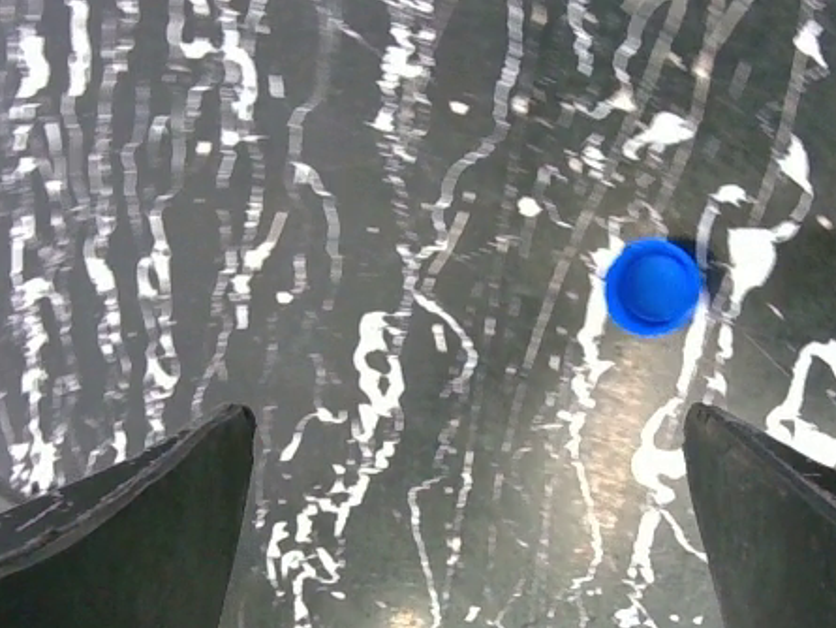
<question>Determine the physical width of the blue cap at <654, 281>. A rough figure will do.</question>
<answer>3cm.</answer>
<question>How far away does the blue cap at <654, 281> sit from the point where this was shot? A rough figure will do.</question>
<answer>24cm.</answer>
